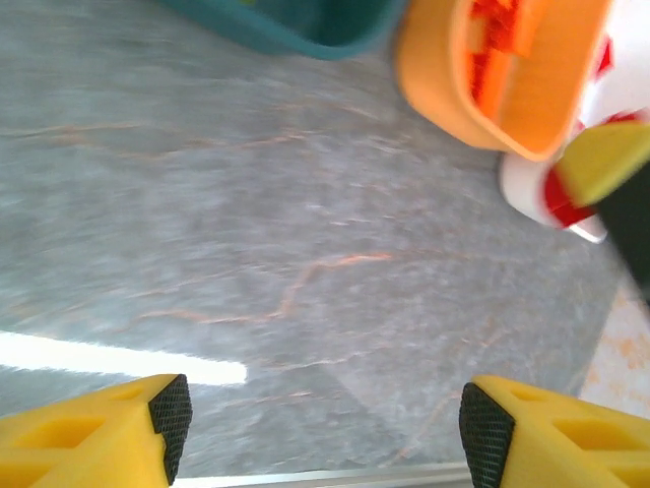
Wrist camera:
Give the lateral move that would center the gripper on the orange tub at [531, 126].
Right: 17.7 cm.

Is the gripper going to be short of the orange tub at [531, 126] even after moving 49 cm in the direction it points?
Nope.

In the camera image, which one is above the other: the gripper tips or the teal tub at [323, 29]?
The teal tub at [323, 29].

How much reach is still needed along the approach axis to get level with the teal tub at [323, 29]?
20.4 cm.

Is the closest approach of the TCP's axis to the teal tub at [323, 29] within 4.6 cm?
Nope.

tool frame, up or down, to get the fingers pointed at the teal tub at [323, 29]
Up.

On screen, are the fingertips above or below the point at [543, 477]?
Above.

